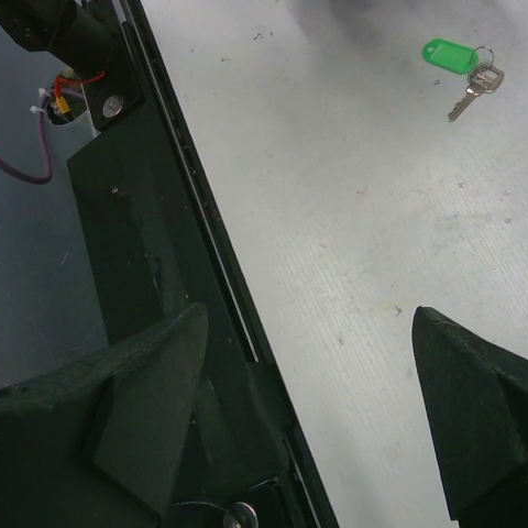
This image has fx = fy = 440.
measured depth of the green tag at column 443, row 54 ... 36 centimetres
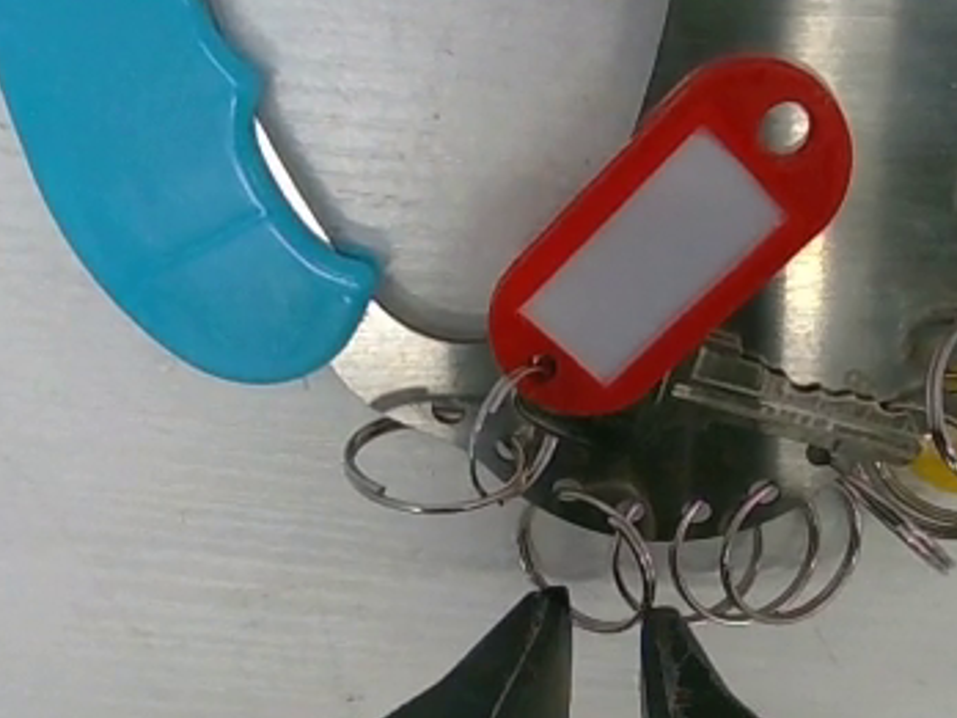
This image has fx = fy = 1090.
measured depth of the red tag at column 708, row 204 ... 12 centimetres
